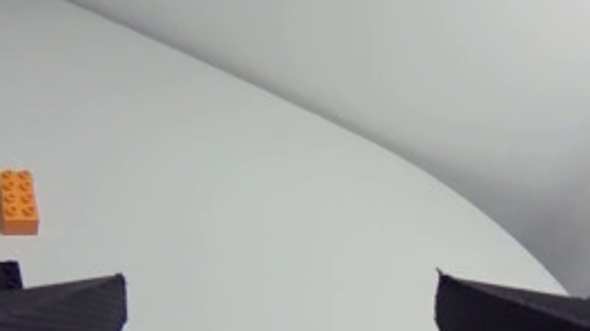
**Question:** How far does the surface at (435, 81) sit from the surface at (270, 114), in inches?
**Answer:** 10.7

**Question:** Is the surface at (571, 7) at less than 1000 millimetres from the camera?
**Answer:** Yes

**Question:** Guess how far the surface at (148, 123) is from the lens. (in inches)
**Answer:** 23.9

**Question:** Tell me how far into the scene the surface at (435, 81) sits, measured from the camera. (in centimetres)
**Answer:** 78.9

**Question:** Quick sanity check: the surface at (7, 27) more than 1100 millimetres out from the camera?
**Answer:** No

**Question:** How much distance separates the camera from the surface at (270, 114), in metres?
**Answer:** 0.762

